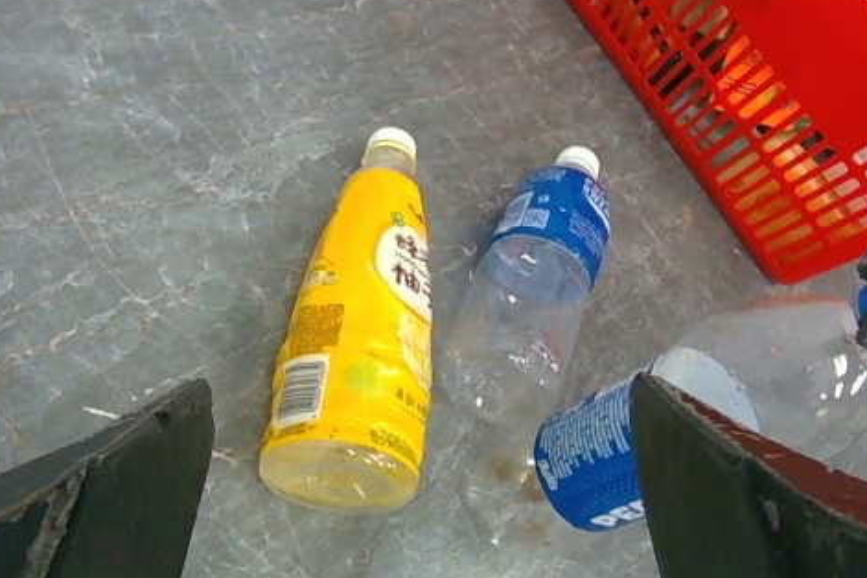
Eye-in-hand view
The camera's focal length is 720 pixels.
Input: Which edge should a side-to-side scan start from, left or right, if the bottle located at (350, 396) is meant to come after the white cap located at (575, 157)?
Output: right
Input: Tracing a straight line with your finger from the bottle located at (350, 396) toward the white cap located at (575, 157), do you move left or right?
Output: right
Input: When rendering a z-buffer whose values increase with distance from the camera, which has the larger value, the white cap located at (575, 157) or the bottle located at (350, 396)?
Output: the white cap
